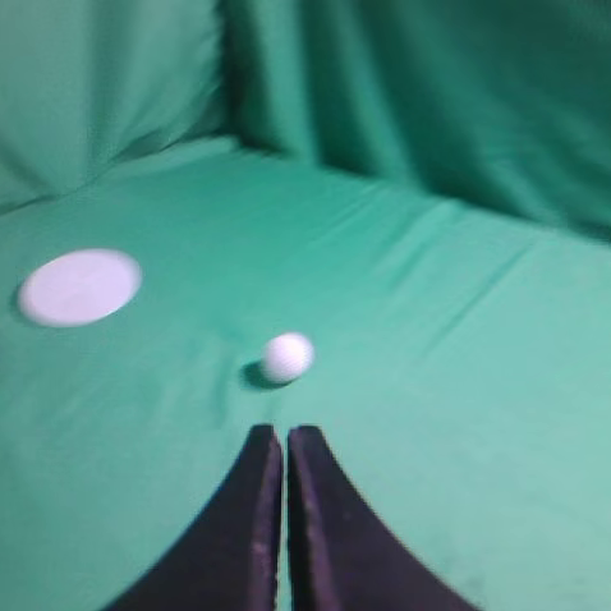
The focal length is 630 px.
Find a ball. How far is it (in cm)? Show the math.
Position in the image: (288, 354)
Edge pixels: (270, 341), (302, 374)
Span in the image = sqrt((302 - 270)^2 + (374 - 341)^2) = 46 px
Physical span: about 4.0 cm
Distance from the camera = focal length * physical span / span in the image = 630 * 4.0 / 46 = 54.8 cm
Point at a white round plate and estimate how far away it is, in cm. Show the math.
Position in the image: (74, 290)
Edge pixels: (23, 312), (137, 263)
Span in the image = sqrt((137 - 23)^2 + (312 - 263)^2) = 124 px
Physical span: about 13.8 cm
Distance from the camera = focal length * physical span / span in the image = 630 * 13.8 / 124 = 70.1 cm
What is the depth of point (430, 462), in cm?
47.9
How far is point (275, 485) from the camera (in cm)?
9.3
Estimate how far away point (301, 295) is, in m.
0.67
